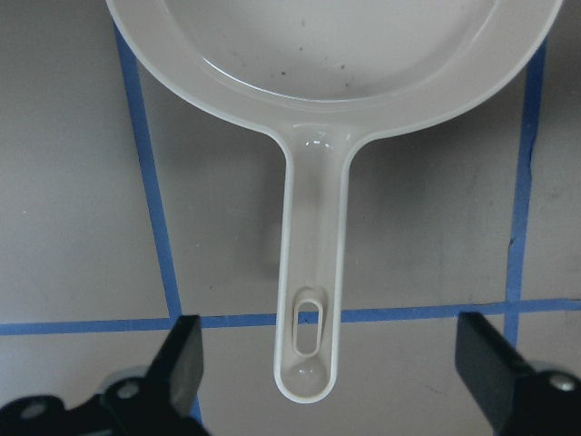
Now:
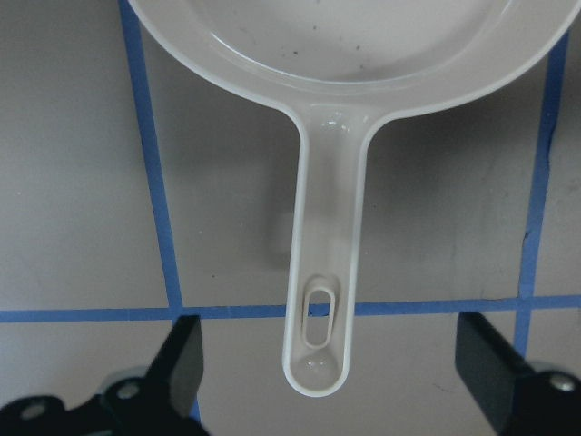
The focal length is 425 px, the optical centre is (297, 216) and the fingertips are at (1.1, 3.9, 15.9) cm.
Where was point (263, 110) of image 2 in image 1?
[251, 131]
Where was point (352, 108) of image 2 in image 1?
[335, 127]
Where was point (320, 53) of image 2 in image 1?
[306, 72]
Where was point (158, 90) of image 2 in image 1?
[153, 112]
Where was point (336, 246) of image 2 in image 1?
[322, 259]
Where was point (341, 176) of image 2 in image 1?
[326, 192]
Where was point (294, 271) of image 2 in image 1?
[283, 284]
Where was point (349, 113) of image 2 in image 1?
[332, 133]
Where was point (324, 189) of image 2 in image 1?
[309, 206]
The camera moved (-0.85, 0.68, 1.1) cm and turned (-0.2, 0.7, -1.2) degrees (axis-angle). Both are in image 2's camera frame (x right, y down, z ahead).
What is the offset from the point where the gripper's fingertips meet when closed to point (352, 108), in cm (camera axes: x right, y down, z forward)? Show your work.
In image 1: (335, 127)
Lens distortion: small
Corrected for the turn = (335, 127) rotated by (0.2, -0.7, 1.2) degrees = (332, 126)
Parallax in x = 332 - 352 = -20 px
Pixels from centre = 332 - 297 = 35 px
Depth = (focal length * move right - pixels from centre * move ahead) / parallax = (425 * (-0.85) - 35 * 1.1) / (-20) = (-361.25 - 38.5) / (-20) = -399.75 / (-20) = 20.0 cm
Right of the camera = (x - centre x) * depth / focal length = (352 - 297) * 20.0 / 425 = 2.6 cm
Down from the camera = (y - centre y) * depth / focal length = (108 - 216) * 20.0 / 425 = -5.1 cm
From the fingertips = (right, down, depth) - fingertips = (2.6, -5.1, 20.0) - (1.1, 3.9, 15.9) = (1.5, -9.0, 4.1) cm
Would the fingertips close on that exact spot? no
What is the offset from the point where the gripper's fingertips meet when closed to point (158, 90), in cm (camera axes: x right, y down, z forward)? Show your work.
In image 1: (153, 112)
Lens distortion: small
Corrected for the turn = (153, 112) rotated by (0.2, -0.7, 1.2) degrees = (149, 107)
Parallax in y = 107 - 90 = 17 px
Pixels from centre = 107 - 216 = -109 px
Depth = (focal length * move down - pixels from centre * move ahead) / parallax = (425 * 0.68 - (-109) * 1.1) / 17 = (289 - (-119.9)) / 17 = 408.9 / 17 = 24.1 cm
Right of the camera = (x - centre x) * depth / focal length = (158 - 297) * 24.1 / 425 = -7.9 cm
Down from the camera = (y - centre y) * depth / focal length = (90 - 216) * 24.1 / 425 = -7.1 cm
From the fingertips = (right, down, depth) - fingertips = (-7.9, -7.1, 24.1) - (1.1, 3.9, 15.9) = (-9.0, -11.0, 8.2) cm
Would the fingertips close on that exact spot? no
